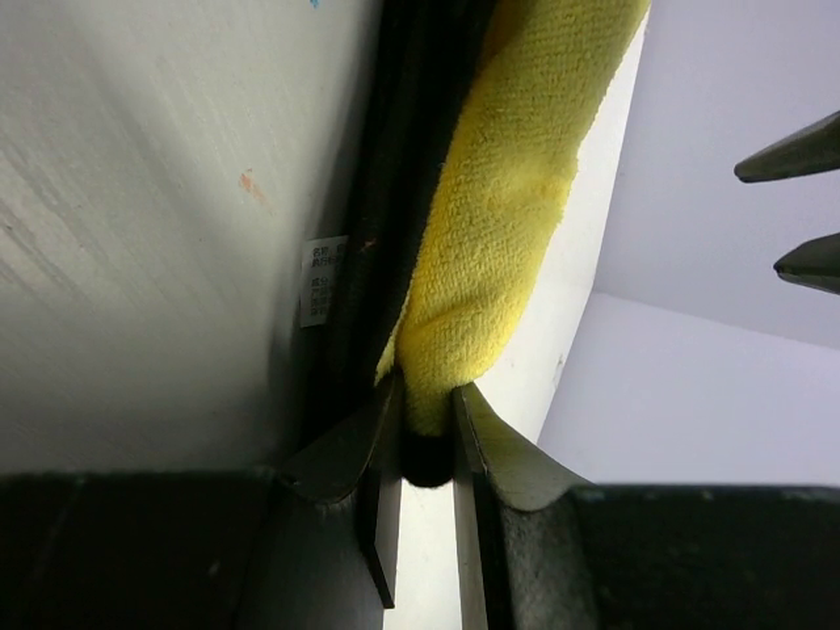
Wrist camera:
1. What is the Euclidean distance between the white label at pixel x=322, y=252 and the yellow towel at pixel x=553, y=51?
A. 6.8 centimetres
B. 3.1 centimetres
A. 6.8 centimetres
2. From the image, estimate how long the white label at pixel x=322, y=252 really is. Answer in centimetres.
2.0 centimetres.
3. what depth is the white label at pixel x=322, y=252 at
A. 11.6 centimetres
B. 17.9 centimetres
A. 11.6 centimetres
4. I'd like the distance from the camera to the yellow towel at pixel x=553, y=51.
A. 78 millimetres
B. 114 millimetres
B. 114 millimetres
